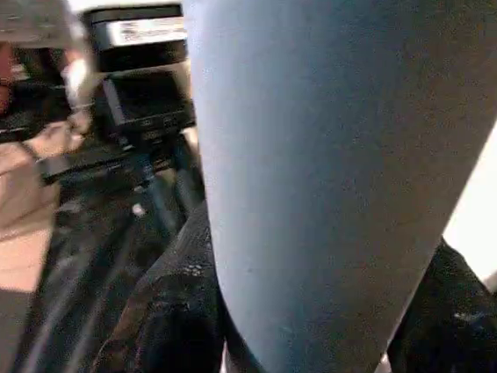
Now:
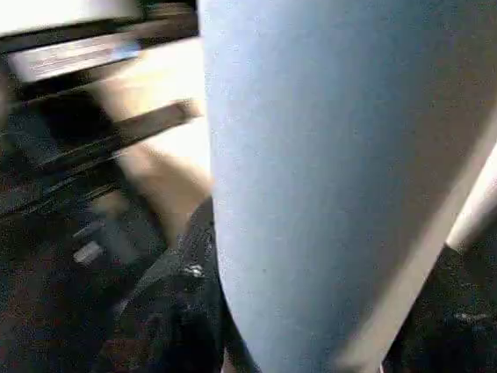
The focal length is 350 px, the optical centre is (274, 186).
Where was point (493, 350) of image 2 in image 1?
on the gripper
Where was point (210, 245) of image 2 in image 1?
on the gripper
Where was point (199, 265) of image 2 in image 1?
on the gripper
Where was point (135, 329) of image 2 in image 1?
on the gripper
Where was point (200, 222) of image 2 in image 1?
on the gripper
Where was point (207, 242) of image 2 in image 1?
on the gripper
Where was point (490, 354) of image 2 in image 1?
on the gripper
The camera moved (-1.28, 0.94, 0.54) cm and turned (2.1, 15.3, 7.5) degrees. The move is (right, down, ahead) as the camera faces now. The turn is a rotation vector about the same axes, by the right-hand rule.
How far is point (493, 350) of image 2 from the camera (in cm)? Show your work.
Same point in image 1: it moves with the camera, so can't triangulate
Estimated depth: about 6.1 cm
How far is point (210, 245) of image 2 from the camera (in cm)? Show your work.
Same point in image 1: it moves with the camera, so can't triangulate
Estimated depth: about 8.4 cm
